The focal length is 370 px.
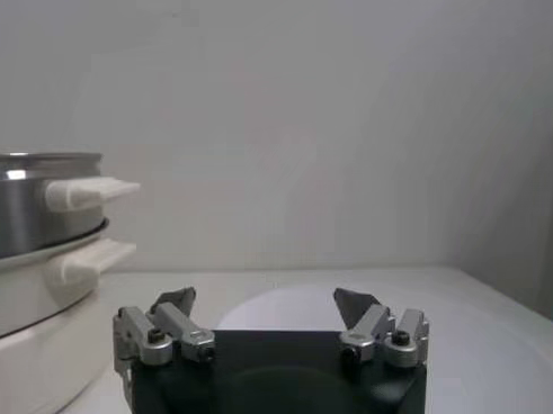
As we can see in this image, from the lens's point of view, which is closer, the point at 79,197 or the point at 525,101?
the point at 79,197

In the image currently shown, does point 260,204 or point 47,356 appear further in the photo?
point 260,204

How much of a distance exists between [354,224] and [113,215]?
0.44 metres

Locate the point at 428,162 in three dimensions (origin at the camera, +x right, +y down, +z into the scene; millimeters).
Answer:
(271, -80, 683)

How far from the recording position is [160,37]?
0.61m

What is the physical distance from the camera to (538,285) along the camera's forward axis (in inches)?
29.40

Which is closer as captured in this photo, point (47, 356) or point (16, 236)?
point (16, 236)

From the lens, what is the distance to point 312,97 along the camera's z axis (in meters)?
0.65

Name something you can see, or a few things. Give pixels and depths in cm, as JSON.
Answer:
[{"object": "bare plate", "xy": [516, 338], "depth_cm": 40.1}]

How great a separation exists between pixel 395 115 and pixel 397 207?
16.5 centimetres

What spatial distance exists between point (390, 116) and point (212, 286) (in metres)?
0.42

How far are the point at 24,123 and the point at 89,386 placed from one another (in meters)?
0.52

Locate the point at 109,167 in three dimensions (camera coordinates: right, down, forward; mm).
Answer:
(-306, -73, 654)

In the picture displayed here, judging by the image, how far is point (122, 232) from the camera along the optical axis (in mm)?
659

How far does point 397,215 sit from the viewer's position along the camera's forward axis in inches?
27.37

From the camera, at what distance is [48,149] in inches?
25.01

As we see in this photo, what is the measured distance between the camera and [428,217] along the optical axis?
701mm

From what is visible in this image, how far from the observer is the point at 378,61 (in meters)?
0.64
